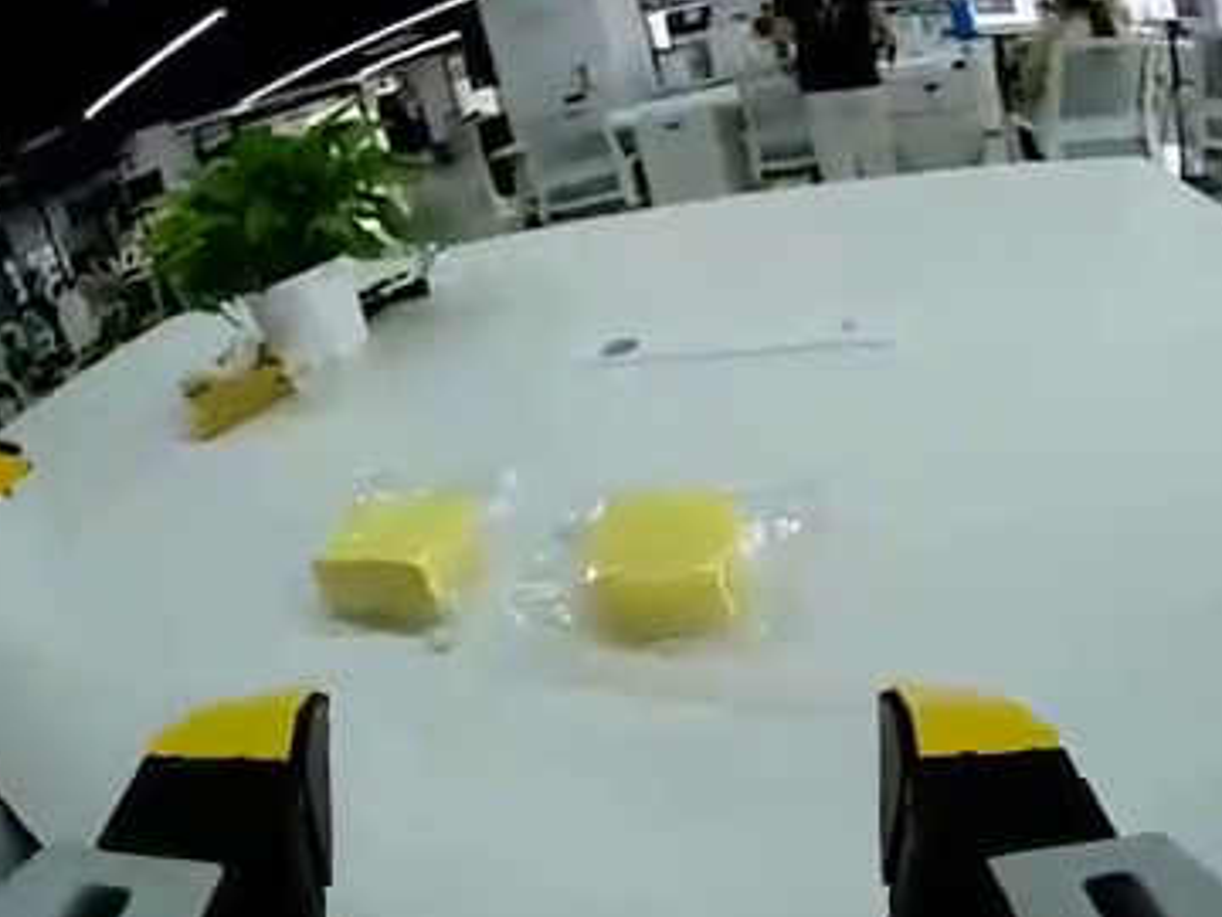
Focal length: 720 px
With x increasing rightward in the image, would sorting the list [the square yellow block at 402,558, the rounder yellow block at 667,562] by descending x leave it unchanged?
a) no b) yes
a

Which side of the square yellow block at 402,558 needs a block so the rounder yellow block at 667,562 can't slide sideways into it, right or left, from the camera's view?
a) right b) left
a

